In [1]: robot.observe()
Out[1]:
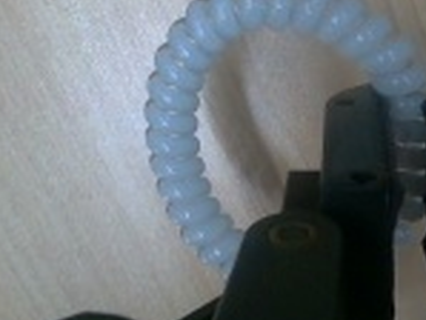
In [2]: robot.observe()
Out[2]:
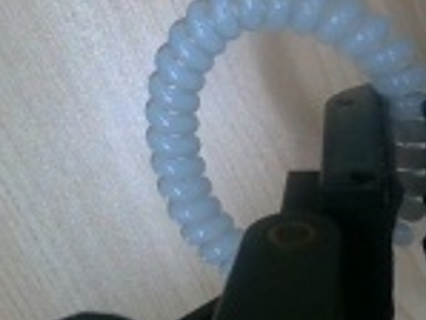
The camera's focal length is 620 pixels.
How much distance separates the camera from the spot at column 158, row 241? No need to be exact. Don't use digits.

seven inches

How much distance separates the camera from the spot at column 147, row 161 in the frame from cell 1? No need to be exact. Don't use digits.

five inches

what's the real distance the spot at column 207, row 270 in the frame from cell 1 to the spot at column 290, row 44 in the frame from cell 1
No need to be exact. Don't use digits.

two inches

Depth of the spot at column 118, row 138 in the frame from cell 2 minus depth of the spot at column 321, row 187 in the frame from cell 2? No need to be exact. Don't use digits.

four inches

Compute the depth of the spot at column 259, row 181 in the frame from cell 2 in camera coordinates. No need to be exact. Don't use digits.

seven inches

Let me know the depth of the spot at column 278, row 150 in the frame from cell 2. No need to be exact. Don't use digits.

six inches

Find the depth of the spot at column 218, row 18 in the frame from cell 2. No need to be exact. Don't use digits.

four inches

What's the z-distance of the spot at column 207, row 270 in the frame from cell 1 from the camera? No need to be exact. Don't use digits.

six inches

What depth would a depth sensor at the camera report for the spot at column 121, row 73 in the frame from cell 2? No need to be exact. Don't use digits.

six inches

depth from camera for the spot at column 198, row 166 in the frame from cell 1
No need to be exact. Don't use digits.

four inches

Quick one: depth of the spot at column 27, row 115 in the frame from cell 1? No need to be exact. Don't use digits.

five inches

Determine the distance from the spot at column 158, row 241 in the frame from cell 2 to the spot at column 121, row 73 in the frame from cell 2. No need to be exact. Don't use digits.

two inches

